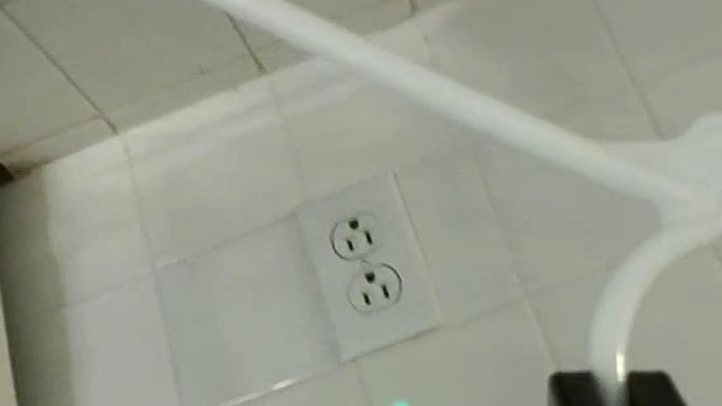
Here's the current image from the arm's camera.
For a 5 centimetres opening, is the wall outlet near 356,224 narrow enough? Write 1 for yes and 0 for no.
0

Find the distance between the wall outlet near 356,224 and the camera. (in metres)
0.645

